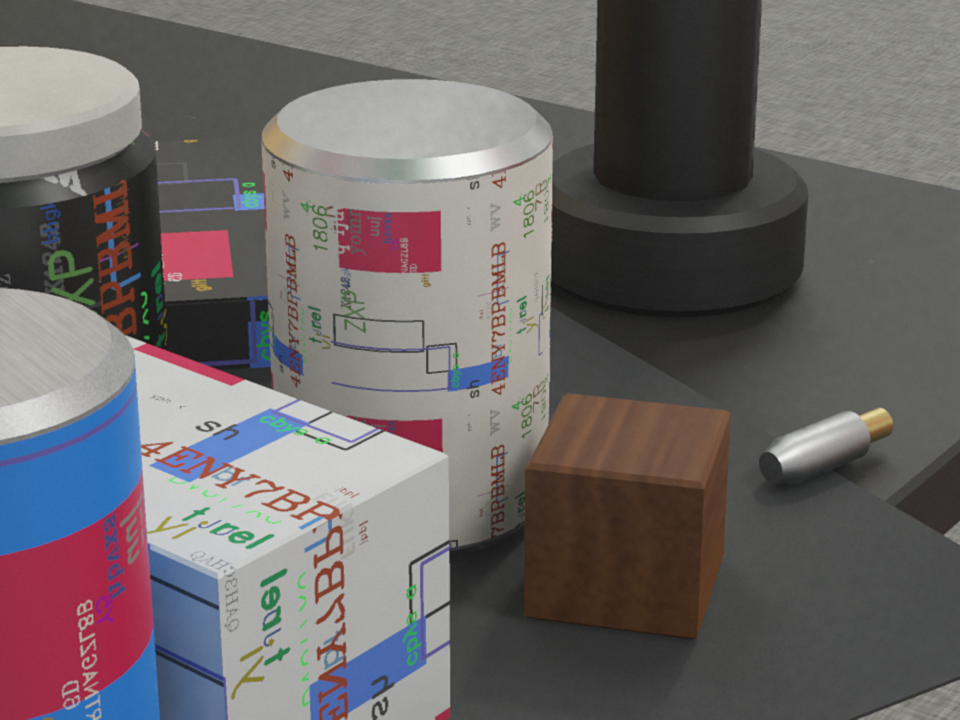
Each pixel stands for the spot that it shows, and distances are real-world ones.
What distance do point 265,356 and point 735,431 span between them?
149 millimetres

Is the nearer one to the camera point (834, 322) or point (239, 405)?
point (239, 405)

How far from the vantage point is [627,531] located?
20.97 inches

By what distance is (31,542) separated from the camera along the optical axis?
384mm

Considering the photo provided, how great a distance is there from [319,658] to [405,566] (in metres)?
0.03

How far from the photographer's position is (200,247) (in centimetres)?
71.9

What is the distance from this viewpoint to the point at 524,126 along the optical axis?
0.56m

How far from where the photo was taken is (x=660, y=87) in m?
0.71

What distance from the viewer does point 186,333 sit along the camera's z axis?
0.68m

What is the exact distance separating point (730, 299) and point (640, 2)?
0.10m

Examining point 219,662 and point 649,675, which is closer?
point 219,662

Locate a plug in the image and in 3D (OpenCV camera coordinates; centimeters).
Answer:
[823,446], at (9.5, 2.4, 61.4)

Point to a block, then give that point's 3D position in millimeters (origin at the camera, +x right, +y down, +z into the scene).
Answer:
(626, 515), at (35, 37, 531)

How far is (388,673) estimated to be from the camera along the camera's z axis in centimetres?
48.5

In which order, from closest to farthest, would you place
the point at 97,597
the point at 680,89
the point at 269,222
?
the point at 97,597, the point at 269,222, the point at 680,89

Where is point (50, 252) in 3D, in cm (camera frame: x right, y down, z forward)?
(-11.0, -2.8, 57.0)

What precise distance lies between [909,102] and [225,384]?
3.24 metres

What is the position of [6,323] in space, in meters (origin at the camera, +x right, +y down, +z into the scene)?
(-0.088, -0.007, 0.410)

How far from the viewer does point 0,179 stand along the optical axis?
56.2cm
